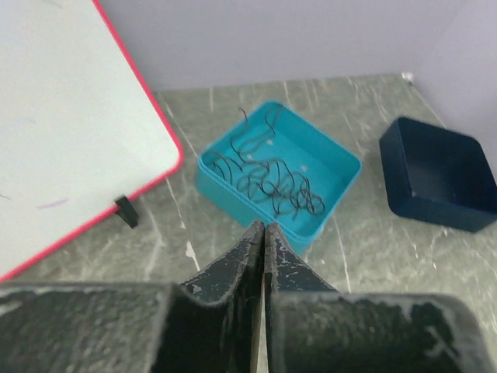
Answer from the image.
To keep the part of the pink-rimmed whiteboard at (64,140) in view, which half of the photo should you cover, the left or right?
right
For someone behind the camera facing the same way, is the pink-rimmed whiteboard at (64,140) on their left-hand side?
yes
